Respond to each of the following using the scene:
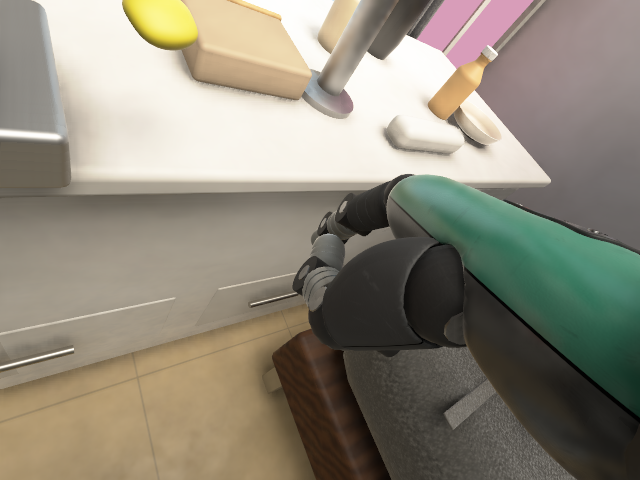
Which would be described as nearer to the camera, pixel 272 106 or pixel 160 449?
pixel 272 106

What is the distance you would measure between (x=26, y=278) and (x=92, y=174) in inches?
10.62

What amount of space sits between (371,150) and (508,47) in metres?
1.469

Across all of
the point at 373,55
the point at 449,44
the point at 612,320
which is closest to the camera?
the point at 612,320

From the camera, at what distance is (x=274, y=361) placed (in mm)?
976

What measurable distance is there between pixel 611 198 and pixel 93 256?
5.735 feet

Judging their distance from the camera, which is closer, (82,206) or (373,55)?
(82,206)

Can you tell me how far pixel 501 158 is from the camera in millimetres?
954

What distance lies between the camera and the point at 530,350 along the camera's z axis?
67mm

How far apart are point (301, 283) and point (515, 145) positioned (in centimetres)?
120.0

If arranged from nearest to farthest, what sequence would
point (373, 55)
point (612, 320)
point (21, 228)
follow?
point (612, 320), point (21, 228), point (373, 55)

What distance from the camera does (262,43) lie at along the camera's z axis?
0.489 meters

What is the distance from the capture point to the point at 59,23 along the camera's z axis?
385mm

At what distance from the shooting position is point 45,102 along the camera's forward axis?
251 mm

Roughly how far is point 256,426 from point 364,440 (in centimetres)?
36.4

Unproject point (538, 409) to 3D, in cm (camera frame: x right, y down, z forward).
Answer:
(4.4, 3.4, 6.6)

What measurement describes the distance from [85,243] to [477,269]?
19.98 inches

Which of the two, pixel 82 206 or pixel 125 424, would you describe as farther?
pixel 125 424

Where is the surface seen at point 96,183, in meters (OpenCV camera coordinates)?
(-0.213, -0.054, 0.314)

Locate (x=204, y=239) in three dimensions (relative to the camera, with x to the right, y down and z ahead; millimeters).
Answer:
(-198, -1, 565)

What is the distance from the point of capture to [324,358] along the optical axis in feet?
2.838

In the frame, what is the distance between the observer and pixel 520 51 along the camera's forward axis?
5.016 feet

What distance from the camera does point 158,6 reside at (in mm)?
221
